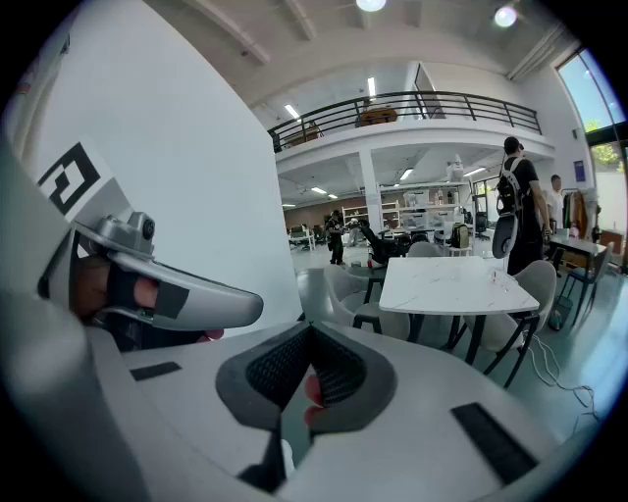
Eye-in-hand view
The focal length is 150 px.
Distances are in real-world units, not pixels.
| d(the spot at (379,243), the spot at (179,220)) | 231.2 centimeters |
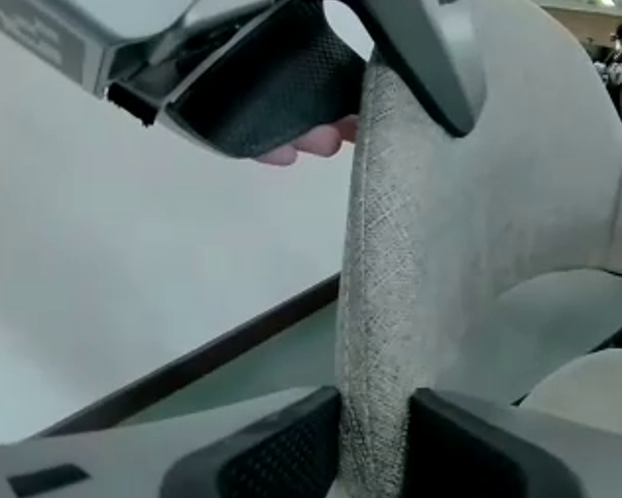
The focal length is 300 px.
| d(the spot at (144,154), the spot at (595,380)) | 81.3 centimeters |
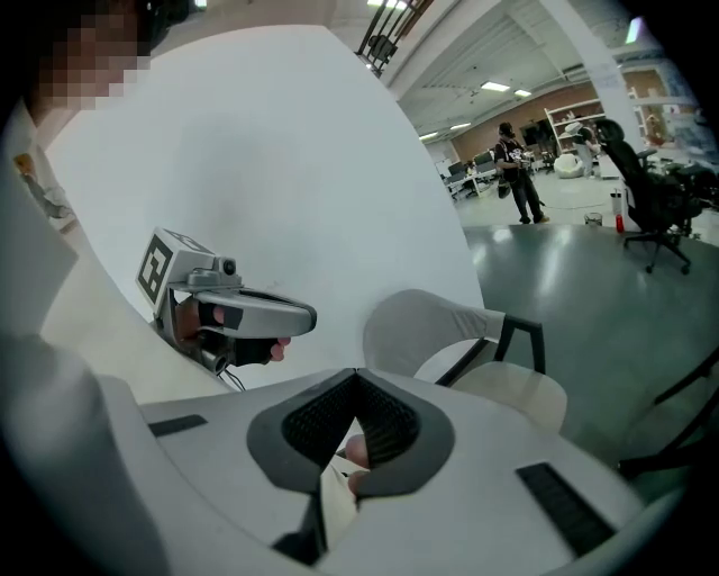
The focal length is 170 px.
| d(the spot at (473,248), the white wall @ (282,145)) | 232.5 centimeters |
